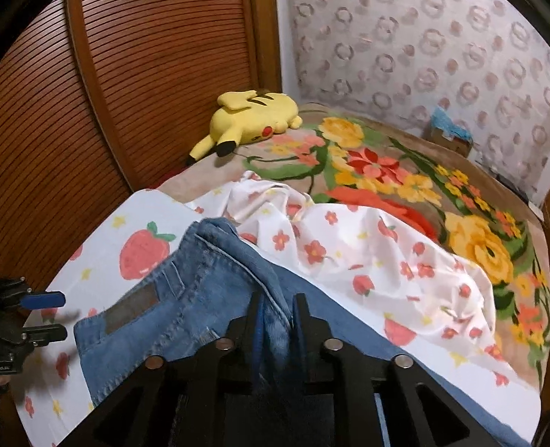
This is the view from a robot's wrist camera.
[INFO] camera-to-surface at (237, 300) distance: 13.7 cm
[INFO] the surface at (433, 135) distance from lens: 107.4 cm
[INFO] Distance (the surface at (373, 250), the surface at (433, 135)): 115.8 cm
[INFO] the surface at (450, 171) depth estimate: 68.7 cm
